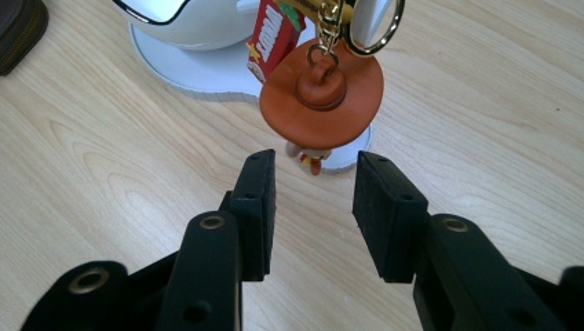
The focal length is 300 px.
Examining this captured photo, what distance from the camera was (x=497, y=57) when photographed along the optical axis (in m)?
0.235

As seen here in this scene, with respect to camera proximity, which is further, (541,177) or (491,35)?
(491,35)

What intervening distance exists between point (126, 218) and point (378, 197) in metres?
0.209

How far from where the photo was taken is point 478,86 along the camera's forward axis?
0.757ft

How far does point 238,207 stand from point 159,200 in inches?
6.89

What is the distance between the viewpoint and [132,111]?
24.8cm

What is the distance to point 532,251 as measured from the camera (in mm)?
203

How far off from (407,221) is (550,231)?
198mm

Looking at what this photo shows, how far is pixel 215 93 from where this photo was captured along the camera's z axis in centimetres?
23.2

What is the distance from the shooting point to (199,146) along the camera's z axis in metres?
0.237

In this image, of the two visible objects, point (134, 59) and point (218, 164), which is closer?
point (218, 164)

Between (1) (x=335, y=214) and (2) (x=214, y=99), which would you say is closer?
(1) (x=335, y=214)

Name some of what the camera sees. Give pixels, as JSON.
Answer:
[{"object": "red tag", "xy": [276, 26]}, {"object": "gold ring", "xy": [372, 26]}]

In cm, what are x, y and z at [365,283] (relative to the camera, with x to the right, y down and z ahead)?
(5.2, 8.1, 20.5)

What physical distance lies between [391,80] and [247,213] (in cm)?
20.0

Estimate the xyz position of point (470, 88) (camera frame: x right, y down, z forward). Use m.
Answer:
(0.140, -0.060, 0.231)

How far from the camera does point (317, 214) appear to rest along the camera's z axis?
8.59 inches

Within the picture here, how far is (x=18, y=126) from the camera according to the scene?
0.833 feet
